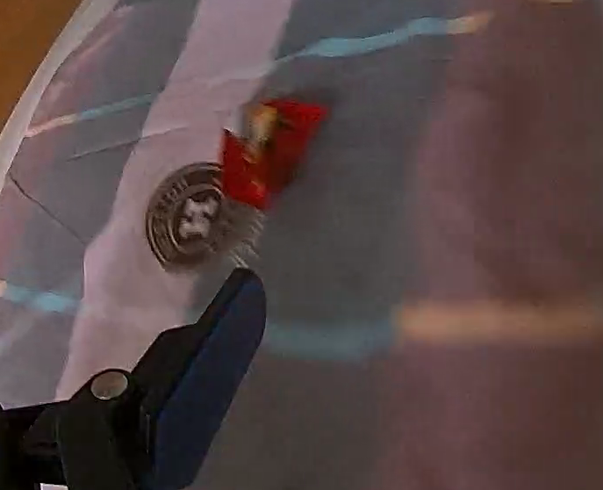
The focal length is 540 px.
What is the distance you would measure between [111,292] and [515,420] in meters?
0.279

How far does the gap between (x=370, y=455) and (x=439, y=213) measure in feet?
0.385

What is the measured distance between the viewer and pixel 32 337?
406 mm

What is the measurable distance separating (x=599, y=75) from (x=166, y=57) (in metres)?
0.394

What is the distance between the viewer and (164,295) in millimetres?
339

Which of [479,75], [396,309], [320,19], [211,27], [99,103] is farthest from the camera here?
[99,103]

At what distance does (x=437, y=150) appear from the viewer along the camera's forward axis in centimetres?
26.5

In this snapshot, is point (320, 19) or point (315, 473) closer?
point (315, 473)

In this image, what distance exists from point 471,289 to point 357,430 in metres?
0.081

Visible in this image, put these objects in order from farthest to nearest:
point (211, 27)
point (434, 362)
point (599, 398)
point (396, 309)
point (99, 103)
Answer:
point (99, 103), point (211, 27), point (396, 309), point (434, 362), point (599, 398)

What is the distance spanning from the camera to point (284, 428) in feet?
0.824

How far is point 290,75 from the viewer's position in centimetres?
37.0

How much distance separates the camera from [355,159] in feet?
0.978

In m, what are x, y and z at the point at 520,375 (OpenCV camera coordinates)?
(0.084, 0.055, 0.201)

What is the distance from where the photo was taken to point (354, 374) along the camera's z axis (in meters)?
0.243

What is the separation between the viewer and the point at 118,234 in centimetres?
39.2

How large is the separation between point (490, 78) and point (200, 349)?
0.234 meters

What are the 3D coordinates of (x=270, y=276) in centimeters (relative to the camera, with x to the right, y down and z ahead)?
(-1.7, 1.7, 29.7)

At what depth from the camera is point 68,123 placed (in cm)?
54.8

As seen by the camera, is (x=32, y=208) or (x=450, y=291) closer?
(x=450, y=291)

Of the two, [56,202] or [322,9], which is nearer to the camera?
[322,9]

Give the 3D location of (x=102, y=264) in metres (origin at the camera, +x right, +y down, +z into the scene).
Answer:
(-0.151, 0.020, 0.388)

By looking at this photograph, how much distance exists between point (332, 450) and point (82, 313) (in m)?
0.230
